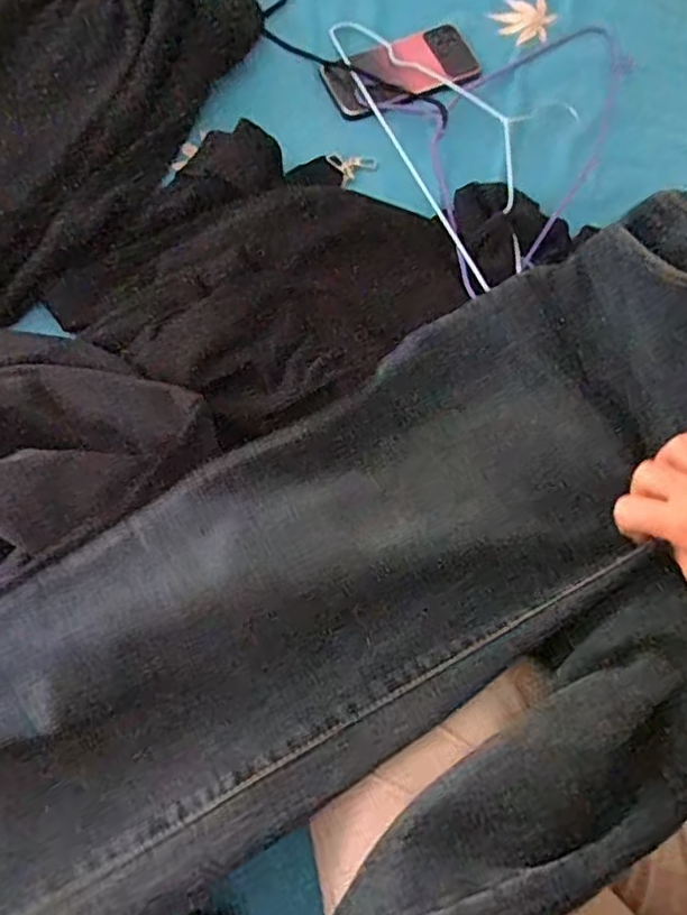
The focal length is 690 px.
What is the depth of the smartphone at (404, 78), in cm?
72.2
